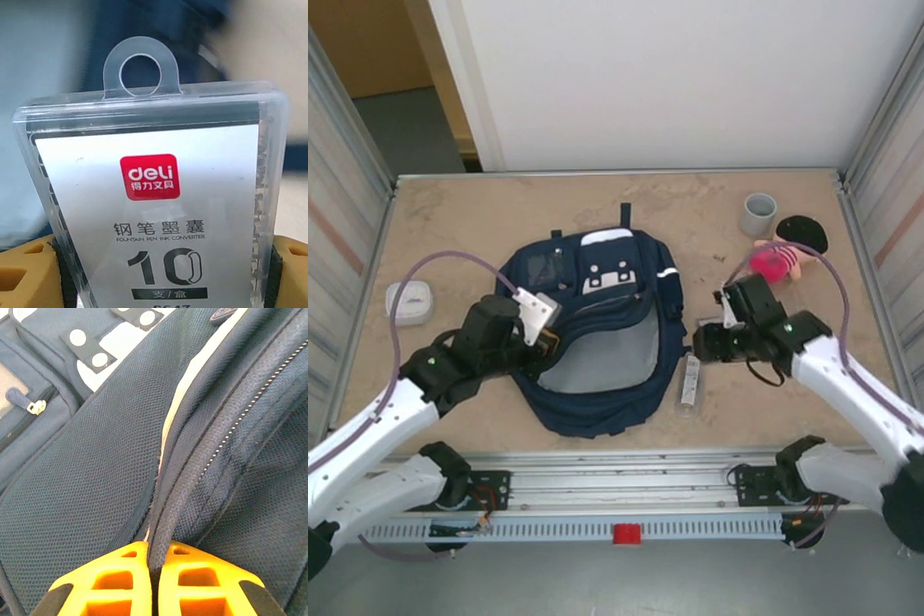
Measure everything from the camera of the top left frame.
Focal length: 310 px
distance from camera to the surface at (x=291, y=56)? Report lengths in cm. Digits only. 21.1
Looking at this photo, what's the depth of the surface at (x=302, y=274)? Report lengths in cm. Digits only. 6.9
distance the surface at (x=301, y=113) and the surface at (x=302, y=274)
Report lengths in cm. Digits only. 16.3
